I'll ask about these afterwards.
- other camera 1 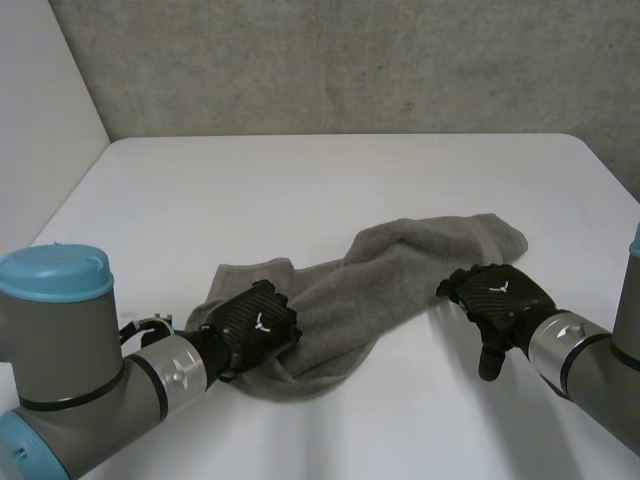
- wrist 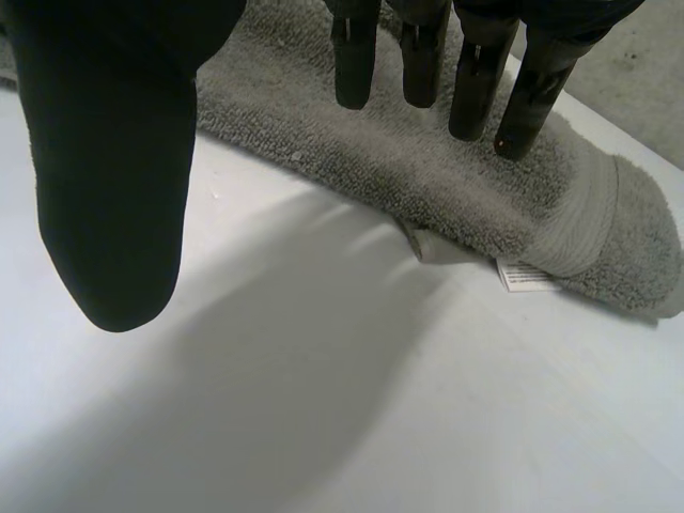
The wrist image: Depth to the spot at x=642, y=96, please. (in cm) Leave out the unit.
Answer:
57.1
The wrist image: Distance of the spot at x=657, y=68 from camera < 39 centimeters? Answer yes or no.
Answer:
no
